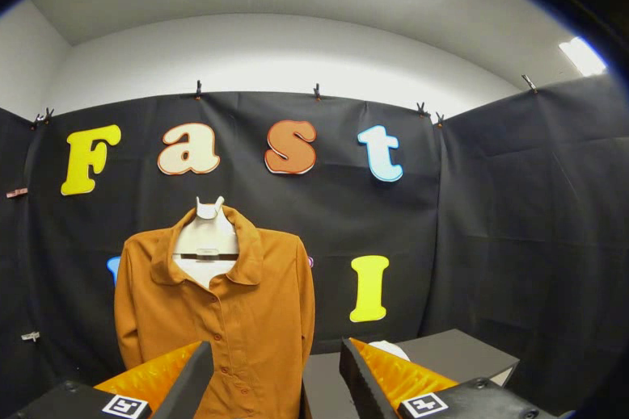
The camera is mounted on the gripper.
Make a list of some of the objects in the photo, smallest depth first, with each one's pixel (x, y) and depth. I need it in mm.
yellow letter: [89, 148], 845 mm
yellow letter: [192, 148], 924 mm
black curtain: [340, 212], 1006 mm
yellow letter: [369, 269], 1015 mm

